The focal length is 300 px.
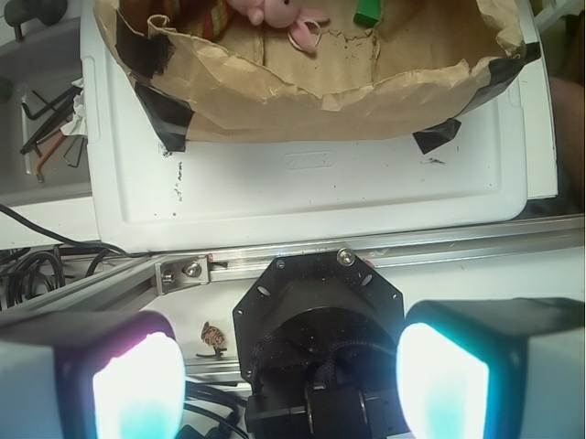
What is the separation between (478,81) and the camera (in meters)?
0.16

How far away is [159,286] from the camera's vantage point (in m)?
0.27

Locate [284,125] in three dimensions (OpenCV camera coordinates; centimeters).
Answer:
(0.3, -5.7, 17.6)

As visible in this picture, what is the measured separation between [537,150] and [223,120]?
308mm

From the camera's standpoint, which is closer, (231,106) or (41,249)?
(231,106)

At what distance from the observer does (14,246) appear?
1.041 feet

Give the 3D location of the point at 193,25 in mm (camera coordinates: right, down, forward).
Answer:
(-82, -192, 281)

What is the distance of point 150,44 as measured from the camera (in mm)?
150

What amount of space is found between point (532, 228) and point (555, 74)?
0.16 meters

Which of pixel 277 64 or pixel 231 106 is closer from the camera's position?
pixel 231 106

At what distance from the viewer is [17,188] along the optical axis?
393 mm

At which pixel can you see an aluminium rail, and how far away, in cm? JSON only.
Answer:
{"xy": [458, 247], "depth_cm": 29.5}

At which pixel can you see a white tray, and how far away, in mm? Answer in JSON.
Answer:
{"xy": [320, 197], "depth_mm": 293}

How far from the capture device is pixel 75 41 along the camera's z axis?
1.073ft

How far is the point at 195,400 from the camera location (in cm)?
33.0

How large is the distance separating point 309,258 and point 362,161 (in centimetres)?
10.6

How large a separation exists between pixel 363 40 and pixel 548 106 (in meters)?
0.20

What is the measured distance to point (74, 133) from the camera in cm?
34.5
